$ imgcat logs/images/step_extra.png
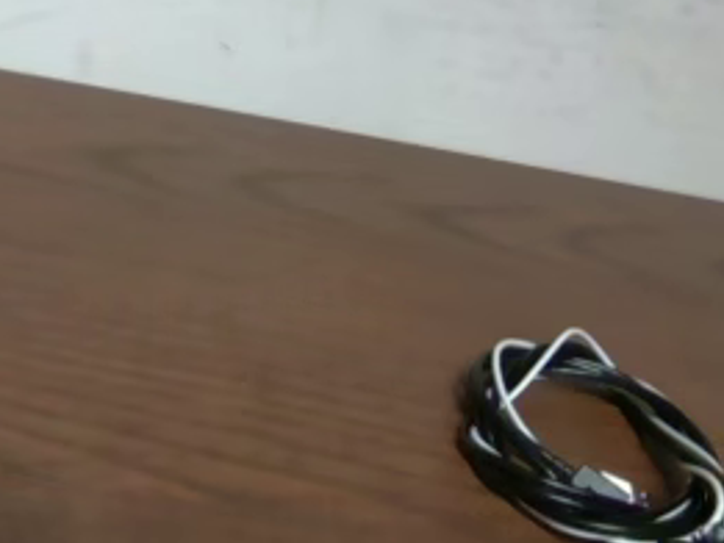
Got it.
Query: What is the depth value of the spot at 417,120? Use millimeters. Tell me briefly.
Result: I'd estimate 626 mm.
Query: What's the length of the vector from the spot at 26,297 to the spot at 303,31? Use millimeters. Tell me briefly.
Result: approx 282 mm
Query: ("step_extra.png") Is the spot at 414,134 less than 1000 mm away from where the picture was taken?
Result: yes
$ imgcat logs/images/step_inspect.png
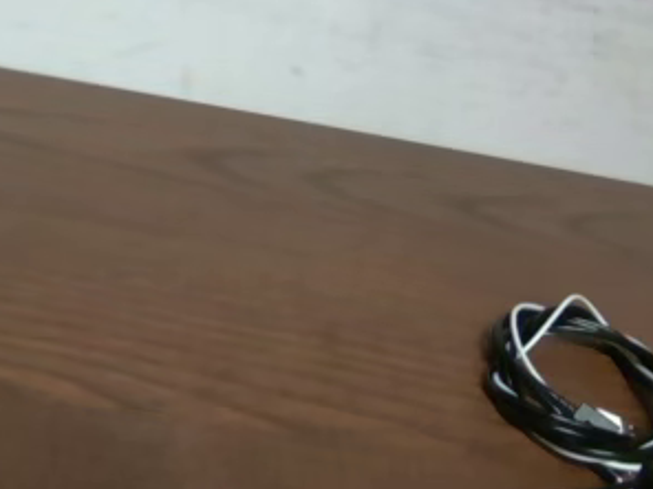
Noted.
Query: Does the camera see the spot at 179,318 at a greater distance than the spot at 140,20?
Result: no
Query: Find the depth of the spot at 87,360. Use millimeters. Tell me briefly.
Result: Close to 332 mm.
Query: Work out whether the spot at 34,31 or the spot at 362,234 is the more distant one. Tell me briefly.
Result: I think the spot at 34,31.
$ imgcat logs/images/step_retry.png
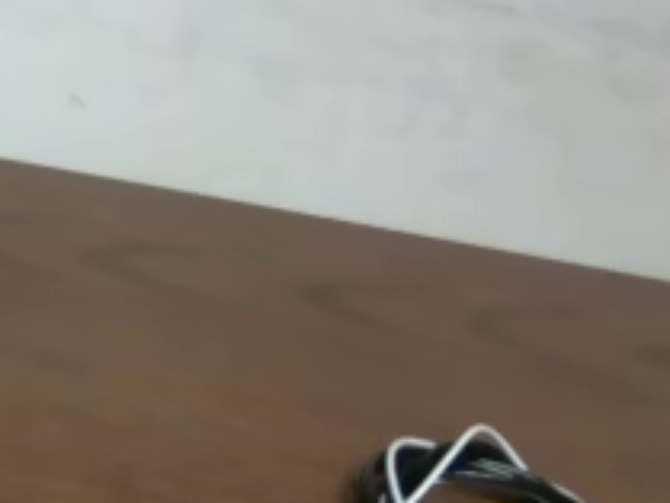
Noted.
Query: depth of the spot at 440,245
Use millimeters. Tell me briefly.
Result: About 663 mm from the camera.
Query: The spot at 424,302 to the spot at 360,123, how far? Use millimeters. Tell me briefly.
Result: They're about 113 mm apart.
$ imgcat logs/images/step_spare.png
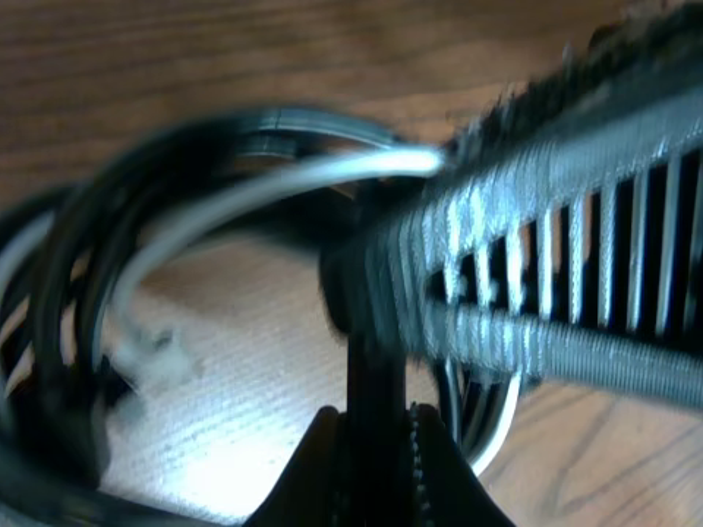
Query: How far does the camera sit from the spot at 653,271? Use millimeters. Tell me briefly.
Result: Depth: 68 mm.
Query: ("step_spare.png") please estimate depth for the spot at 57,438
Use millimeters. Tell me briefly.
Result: It's roughly 94 mm from the lens.
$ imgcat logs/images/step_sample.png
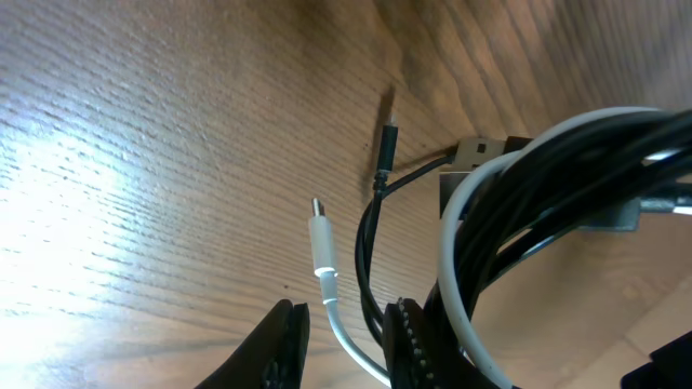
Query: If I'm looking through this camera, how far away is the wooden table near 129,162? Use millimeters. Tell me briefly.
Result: The camera is 140 mm from the wooden table near 129,162.
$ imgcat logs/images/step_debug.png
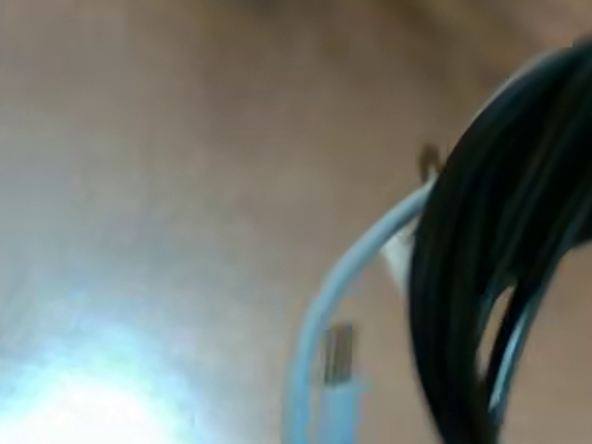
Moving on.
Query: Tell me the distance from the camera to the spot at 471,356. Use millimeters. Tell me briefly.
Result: Its depth is about 86 mm.
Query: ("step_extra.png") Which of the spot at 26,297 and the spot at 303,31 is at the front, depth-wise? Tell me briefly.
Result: the spot at 26,297
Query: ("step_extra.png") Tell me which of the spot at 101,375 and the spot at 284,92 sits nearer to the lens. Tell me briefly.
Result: It looks like the spot at 101,375 is nearer.
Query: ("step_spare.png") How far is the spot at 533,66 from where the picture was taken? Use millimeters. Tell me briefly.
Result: It's 273 mm away.
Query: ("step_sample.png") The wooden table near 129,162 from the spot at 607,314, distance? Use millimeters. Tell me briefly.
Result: About 717 mm.
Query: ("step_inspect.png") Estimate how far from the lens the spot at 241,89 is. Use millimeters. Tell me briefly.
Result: Roughly 595 mm from the viewpoint.
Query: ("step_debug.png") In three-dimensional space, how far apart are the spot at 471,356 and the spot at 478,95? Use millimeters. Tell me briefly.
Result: Estimated: 143 mm.
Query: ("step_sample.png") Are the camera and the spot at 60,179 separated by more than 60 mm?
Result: yes
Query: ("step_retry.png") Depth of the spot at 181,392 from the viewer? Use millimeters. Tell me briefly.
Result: Somewhere near 433 mm.
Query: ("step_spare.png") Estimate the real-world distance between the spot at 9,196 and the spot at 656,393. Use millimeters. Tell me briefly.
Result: Estimated: 218 mm.
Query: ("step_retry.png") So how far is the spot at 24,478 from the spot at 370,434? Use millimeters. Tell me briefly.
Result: Just about 158 mm.
